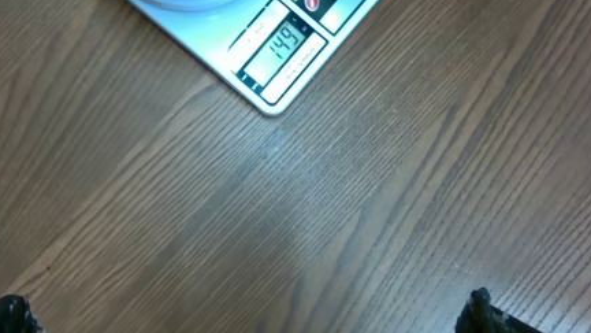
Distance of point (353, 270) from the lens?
That's 0.343 metres.
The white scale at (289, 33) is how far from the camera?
Looks like 0.343 metres.
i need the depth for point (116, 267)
0.332 metres.
